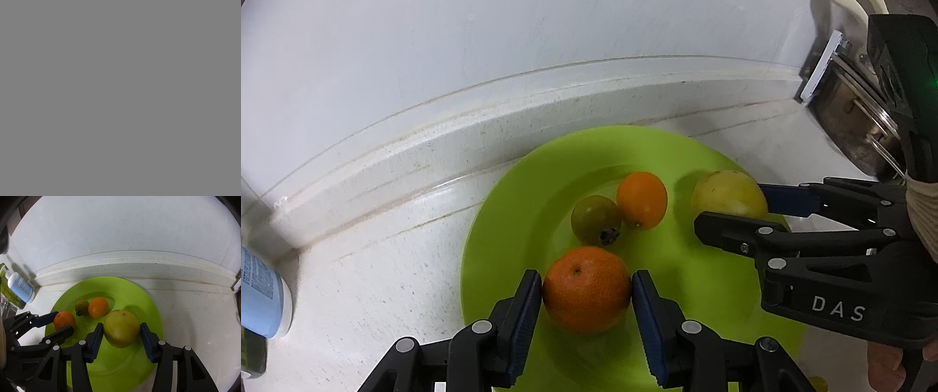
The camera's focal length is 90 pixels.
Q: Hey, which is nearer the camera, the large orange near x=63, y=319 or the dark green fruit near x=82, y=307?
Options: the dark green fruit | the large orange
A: the large orange
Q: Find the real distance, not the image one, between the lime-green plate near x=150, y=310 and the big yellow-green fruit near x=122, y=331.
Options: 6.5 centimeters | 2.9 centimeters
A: 6.5 centimeters
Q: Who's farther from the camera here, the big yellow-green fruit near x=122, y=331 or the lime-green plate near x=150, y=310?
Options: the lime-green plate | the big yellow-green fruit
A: the lime-green plate
